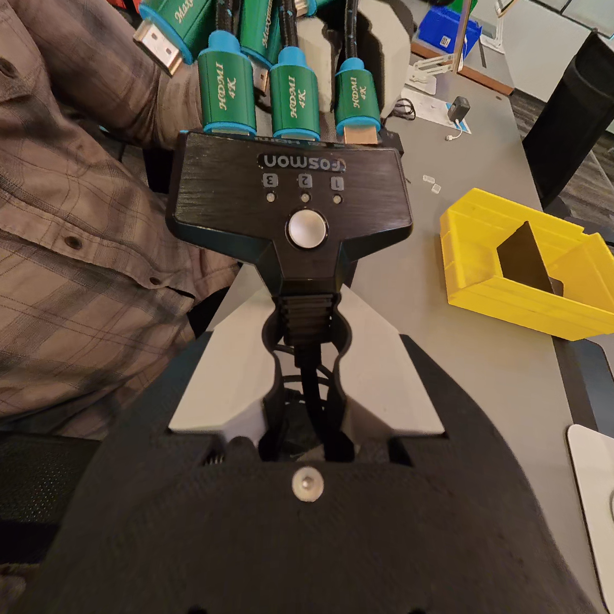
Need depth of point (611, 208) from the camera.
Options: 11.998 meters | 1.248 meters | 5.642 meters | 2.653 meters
2.653 meters
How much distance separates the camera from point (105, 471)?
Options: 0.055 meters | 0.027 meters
0.055 meters
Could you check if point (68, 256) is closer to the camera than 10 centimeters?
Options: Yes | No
No
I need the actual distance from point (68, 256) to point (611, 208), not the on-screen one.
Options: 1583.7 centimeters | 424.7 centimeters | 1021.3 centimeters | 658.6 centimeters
424.7 centimeters
